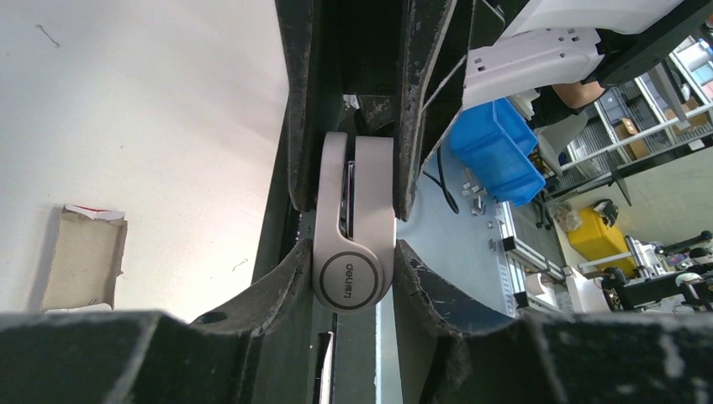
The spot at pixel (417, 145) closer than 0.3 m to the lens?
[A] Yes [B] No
A
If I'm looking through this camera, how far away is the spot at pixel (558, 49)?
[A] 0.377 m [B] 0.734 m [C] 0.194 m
A
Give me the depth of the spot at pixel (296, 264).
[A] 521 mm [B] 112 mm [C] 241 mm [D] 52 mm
B
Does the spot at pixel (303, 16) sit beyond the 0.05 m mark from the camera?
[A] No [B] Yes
B
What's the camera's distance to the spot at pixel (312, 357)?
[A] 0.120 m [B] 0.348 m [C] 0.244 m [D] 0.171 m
B
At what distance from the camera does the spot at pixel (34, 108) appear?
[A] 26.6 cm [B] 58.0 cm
A
